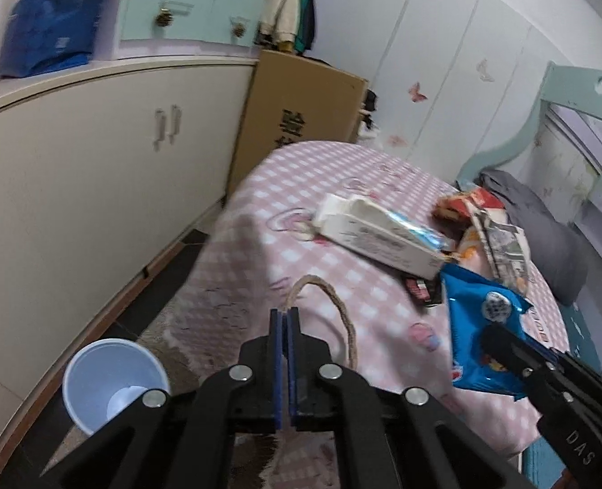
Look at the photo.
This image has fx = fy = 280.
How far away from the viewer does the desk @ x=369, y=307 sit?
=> 20.1 centimetres.
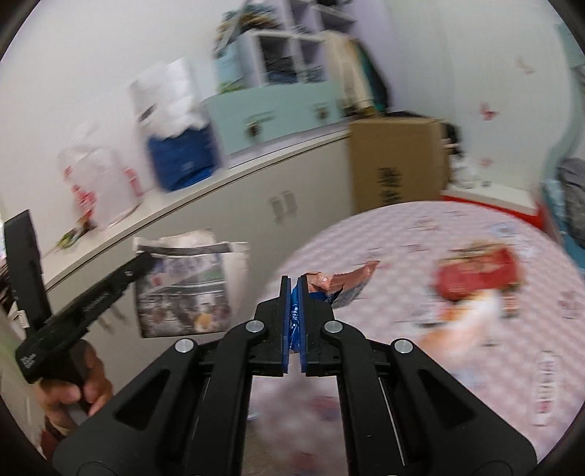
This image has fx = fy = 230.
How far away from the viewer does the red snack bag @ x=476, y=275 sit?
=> 20.1 centimetres.
